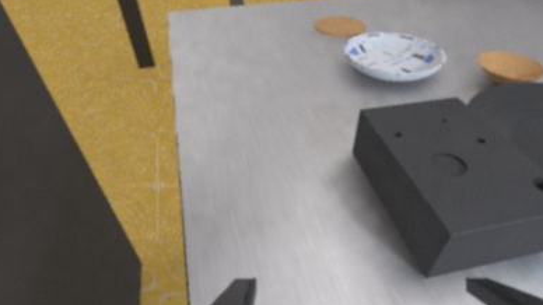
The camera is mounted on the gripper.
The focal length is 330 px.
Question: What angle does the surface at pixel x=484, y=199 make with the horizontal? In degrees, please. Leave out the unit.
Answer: 0

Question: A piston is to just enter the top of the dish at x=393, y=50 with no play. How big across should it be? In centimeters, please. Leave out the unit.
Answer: 14

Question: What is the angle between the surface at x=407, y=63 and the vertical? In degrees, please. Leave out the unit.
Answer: 90

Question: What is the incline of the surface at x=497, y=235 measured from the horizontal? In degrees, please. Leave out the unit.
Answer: 90

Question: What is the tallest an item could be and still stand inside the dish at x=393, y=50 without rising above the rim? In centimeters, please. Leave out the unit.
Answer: 2

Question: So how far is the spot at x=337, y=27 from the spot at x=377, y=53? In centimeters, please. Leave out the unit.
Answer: 13

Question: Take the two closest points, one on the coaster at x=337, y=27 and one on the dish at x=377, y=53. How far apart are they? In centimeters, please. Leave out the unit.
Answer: 5

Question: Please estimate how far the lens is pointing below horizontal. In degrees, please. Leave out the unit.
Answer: 41

